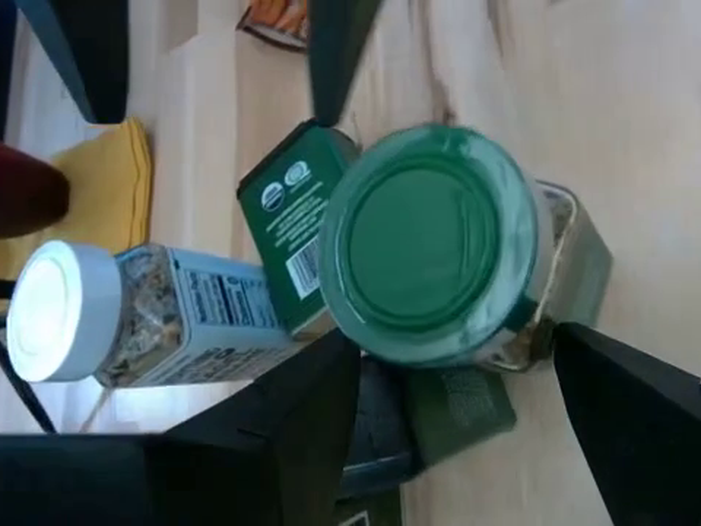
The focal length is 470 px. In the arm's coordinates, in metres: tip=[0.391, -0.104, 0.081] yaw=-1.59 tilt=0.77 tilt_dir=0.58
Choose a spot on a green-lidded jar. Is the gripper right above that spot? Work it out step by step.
Green-lidded jar: pixel (437, 234)
Where the gripper would land: (448, 350)
Error right in the image ≈ 0.011 m, ignoring height (the point only appears left of the landing spot because of the viewpoint)
Error up in the image ≈ 0.017 m
Image right, in the arm's axes = (cos(yaw), sin(yaw)) = (cos(-1.59), sin(-1.59)) = (-0.019, -1.000)
Image up, in the arm's axes = (-sin(yaw), cos(yaw)) = (1.000, -0.019)
Move = error right × image right + error up × image up = 0.011 × (-0.019, -1.000) + 0.017 × (1.000, -0.019) = (0.017, -0.011) m
New position = tip + move = (0.391, -0.104) + (0.017, -0.011) = (0.408, -0.115) m
Distance to move = √(0.017² + (-0.011)²) = 0.02025 m
Lined up (within 0.02 m)? 0.02025 ≥ 0.02, so no
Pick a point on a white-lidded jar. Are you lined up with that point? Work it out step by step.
White-lidded jar: pixel (148, 316)
Where the gripper would land: (448, 350)
Error right in the image ≈ -0.104 m
Error up in the image ≈ 0.015 m
Image right, in the arm's axes = (cos(yaw), sin(yaw)) = (cos(-1.59), sin(-1.59)) = (-0.019, -1.000)
Image up, in the arm's axes = (-sin(yaw), cos(yaw)) = (1.000, -0.019)
Move = error right × image right + error up × image up = -0.104 × (-0.019, -1.000) + 0.015 × (1.000, -0.019) = (0.017, 0.104) m
New position = tip + move = (0.391, -0.104) + (0.017, 0.104) = (0.408, 0.000) m
Distance to move = √(0.017² + 0.104²) = 0.105 m
Lined up (within 0.02 m)? 0.105 ≥ 0.02, so no
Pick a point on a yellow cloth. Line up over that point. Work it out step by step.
Yellow cloth: pixel (102, 165)
Where the gripper would land: (448, 350)
Error right in the image ≈ -0.289 m
Error up in the image ≈ 0.146 m
Image right, in the arm's axes = (cos(yaw), sin(yaw)) = (cos(-1.59), sin(-1.59)) = (-0.019, -1.000)
Image up, in the arm's axes = (-sin(yaw), cos(yaw)) = (1.000, -0.019)
Move = error right × image right + error up × image up = -0.289 × (-0.019, -1.000) + 0.146 × (1.000, -0.019) = (0.151, 0.286) m
New position = tip + move = (0.391, -0.104) + (0.151, 0.286) = (0.542, 0.182) m
Distance to move = √(0.151² + 0.286²) = 0.323 m
Lined up to begin with (within 0.02 m)? 0.323 ≥ 0.02, so no
